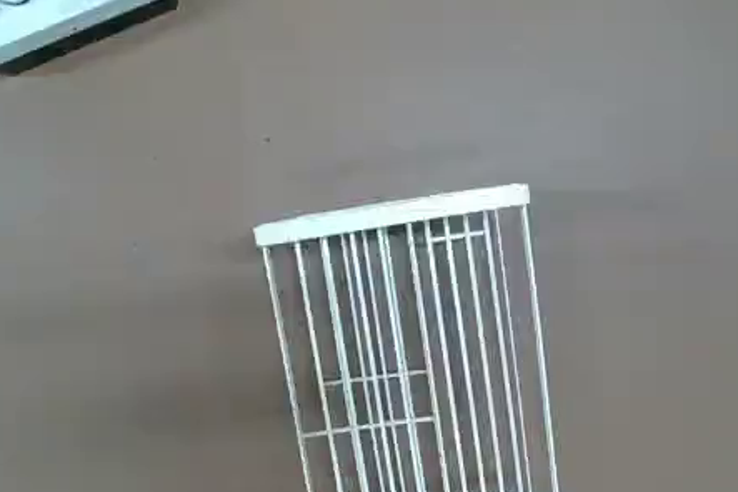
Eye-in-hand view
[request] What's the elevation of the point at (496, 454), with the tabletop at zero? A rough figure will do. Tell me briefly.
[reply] It's 2 centimetres up.
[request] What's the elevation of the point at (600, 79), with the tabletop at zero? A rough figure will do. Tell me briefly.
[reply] It's 0 centimetres up.
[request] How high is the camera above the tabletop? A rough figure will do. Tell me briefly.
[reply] It's 59 centimetres up.
